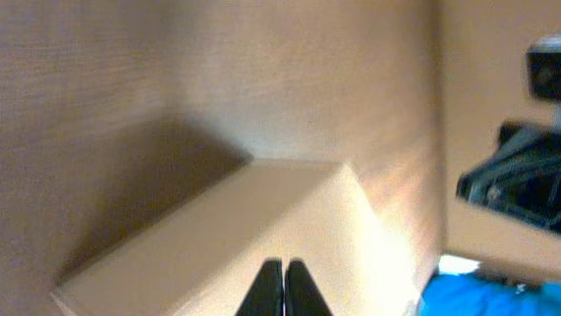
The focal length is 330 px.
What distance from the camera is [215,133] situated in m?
0.292

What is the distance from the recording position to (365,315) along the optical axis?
0.291 m

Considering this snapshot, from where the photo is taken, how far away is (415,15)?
683 mm

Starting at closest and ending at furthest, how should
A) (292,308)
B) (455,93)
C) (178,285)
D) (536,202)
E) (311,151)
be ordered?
(292,308), (178,285), (536,202), (311,151), (455,93)

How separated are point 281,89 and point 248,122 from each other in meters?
0.062

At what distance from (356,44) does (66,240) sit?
1.414ft

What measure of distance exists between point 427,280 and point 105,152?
2.730 ft

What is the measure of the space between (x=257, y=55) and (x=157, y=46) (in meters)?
0.108

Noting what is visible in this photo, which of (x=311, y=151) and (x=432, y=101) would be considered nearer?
(x=311, y=151)

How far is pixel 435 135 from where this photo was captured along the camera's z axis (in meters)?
0.824

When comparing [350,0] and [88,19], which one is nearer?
[88,19]

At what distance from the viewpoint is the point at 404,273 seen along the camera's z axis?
0.685 meters

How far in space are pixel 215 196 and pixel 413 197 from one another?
562 millimetres

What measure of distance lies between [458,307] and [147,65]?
0.976 m

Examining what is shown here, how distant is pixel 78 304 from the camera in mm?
183

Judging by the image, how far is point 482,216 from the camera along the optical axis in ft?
2.997

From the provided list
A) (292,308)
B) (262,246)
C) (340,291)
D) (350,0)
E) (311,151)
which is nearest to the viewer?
(292,308)

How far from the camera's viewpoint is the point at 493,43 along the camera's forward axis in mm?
777

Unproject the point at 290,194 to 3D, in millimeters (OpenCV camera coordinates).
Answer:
(8, 26, 243)

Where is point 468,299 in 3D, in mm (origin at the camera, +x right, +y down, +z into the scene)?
(517, 387, 882)

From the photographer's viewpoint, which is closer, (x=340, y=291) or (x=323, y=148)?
(x=340, y=291)

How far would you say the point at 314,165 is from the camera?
41.1 centimetres

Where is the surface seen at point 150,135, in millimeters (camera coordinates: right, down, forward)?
(-96, -17, 246)
